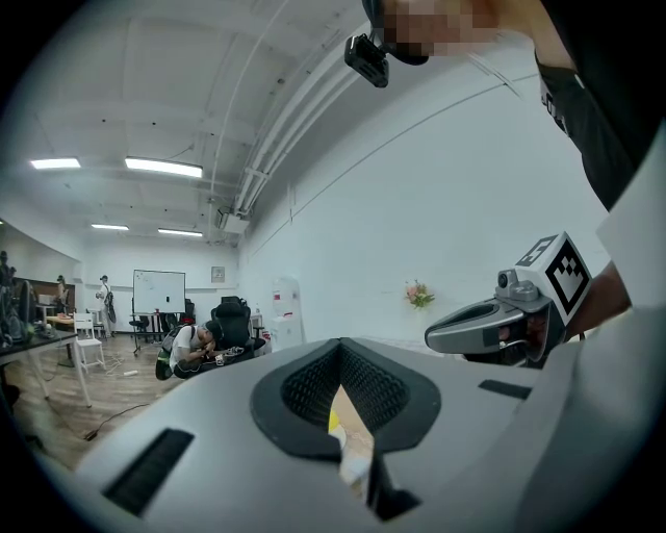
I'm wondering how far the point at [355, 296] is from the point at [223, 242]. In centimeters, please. Straight line: 530.7cm.
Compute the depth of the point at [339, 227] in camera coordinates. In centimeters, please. It's about 137.7cm away.
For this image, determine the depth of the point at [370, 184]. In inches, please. 44.7in.
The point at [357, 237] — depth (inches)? 48.0in from the camera.
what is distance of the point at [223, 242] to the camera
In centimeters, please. That's 464.2cm.
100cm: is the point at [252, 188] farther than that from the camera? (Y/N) Y
